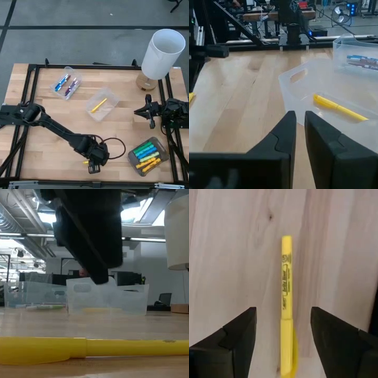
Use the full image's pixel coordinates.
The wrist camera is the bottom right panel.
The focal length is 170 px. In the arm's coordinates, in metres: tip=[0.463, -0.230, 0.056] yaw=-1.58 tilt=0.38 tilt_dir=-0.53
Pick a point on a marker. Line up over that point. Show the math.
Marker: at (285, 304)
Spot straight below the gripper: (262, 303)
Gap right in the image: about 0.019 m
Gap up in the image: about 0.001 m
Image right, in the arm's axes = (cos(yaw), sin(yaw)) = (cos(-1.58), sin(-1.58)) = (-0.009, -1.000)
Image up, in the arm's axes = (-sin(yaw), cos(yaw)) = (1.000, -0.009)
Move = gap right * image right + gap up * image up = 0.019 * (-0.009, -1.000) + 0.001 * (1.000, -0.009) = (0.001, -0.019) m
New position = tip + move = (0.463, -0.230) + (0.001, -0.019) = (0.464, -0.249) m
Length of the move = sqrt(0.001^2 + (-0.019)^2) = 0.019 m
Lined up to begin with (within 0.02 m)? 0.019 < 0.02, so yes
